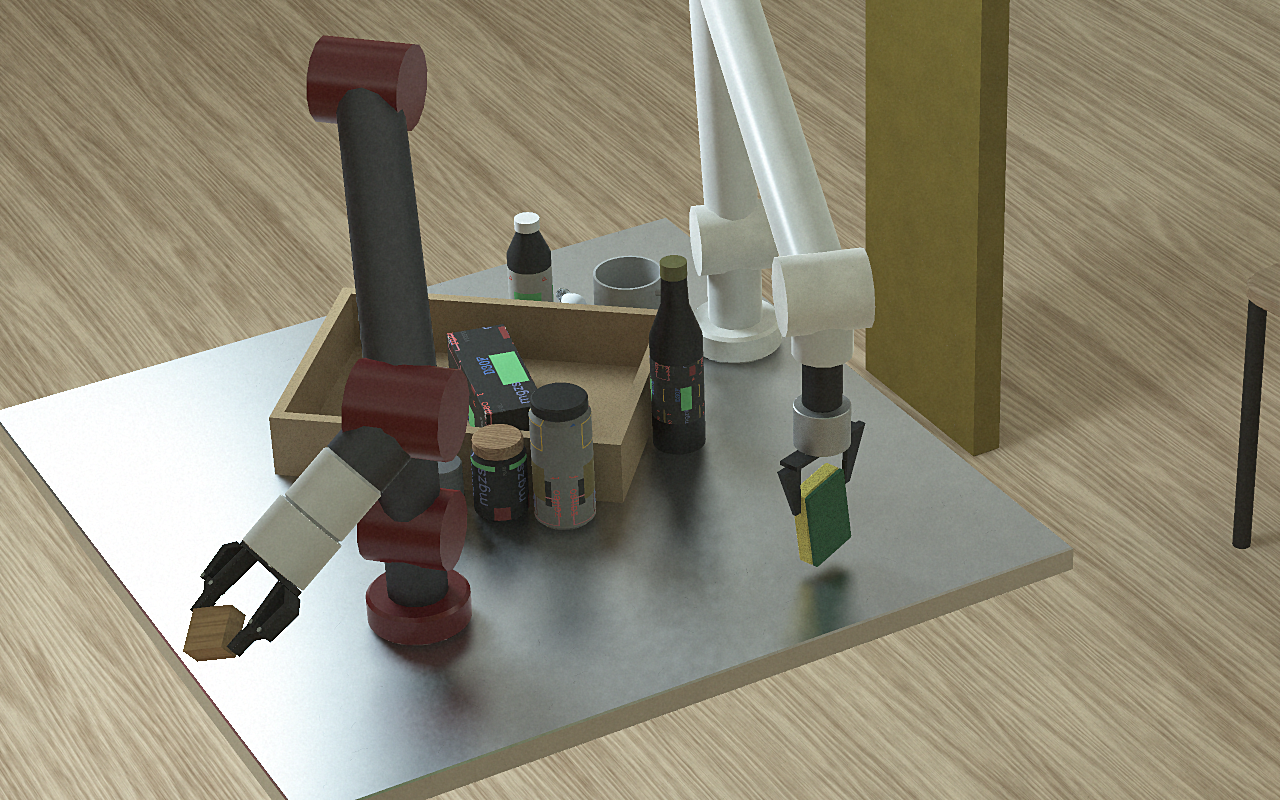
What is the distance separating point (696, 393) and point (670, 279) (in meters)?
0.145

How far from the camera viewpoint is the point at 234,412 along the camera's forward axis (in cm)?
389.2

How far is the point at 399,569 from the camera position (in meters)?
3.455

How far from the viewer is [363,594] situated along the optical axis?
3.561m

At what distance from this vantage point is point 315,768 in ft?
10.834

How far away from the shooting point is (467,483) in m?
3.726

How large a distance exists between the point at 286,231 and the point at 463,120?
0.532 m

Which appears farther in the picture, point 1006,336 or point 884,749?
point 1006,336

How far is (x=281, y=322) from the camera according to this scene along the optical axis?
5853mm

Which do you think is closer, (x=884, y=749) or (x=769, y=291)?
(x=884, y=749)

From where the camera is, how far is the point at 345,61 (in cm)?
314.5

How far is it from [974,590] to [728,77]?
61.6 centimetres

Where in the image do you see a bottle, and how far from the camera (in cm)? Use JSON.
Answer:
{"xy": [676, 365], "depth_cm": 371.9}

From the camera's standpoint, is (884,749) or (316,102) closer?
(316,102)

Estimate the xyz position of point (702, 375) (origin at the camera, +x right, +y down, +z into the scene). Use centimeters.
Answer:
(7.0, -2.7, 374.9)

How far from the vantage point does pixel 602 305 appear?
3982 millimetres

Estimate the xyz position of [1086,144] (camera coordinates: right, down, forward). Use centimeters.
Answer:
(84.2, -48.2, 633.1)

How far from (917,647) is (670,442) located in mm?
1276
